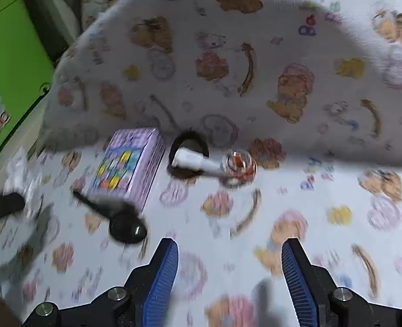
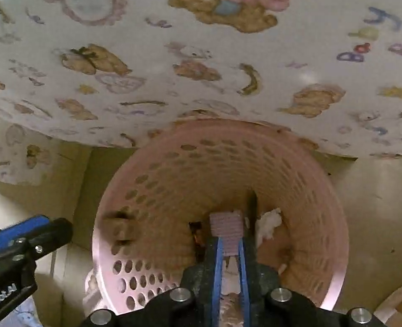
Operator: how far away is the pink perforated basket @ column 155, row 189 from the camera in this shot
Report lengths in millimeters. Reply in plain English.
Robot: Around 300 mm.
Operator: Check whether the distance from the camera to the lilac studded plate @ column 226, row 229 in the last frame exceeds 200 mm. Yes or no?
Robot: Yes.
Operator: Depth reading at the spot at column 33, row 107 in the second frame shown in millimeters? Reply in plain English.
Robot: It's about 172 mm away.
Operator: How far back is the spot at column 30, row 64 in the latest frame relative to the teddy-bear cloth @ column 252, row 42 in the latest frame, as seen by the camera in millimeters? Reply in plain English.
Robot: Depth difference is 28 mm.
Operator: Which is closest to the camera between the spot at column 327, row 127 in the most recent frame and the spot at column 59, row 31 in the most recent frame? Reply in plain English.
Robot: It's the spot at column 59, row 31 in the most recent frame.
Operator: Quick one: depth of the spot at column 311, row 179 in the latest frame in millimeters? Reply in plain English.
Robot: About 208 mm.
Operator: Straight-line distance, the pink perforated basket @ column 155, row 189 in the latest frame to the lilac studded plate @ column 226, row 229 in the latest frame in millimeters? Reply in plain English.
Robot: Best guess: 153 mm.
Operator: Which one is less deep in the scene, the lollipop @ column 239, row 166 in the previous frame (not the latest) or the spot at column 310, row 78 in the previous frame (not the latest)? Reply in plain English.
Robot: That's the spot at column 310, row 78 in the previous frame (not the latest).
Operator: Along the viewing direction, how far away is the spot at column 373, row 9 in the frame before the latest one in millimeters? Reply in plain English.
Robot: 106 mm or so.
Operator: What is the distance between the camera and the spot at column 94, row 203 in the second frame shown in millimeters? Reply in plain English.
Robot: Approximately 519 mm.
